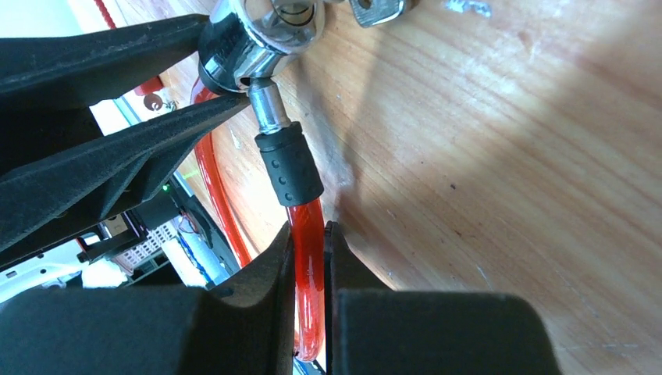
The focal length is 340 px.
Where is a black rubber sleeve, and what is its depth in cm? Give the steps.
Position in the image: (286, 154)
Edge pixels: (277, 132), (304, 203)
Size in pixels = √((304 − 277)² + (203 − 132)²) = 76 px
Physical size ≈ 2.6 cm
Distance from the camera = focal length × physical size ÷ size in pixels = 340 × 2.6 ÷ 76 = 11.6 cm
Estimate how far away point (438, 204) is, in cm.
9.2
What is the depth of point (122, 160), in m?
0.11
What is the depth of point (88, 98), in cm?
13.1
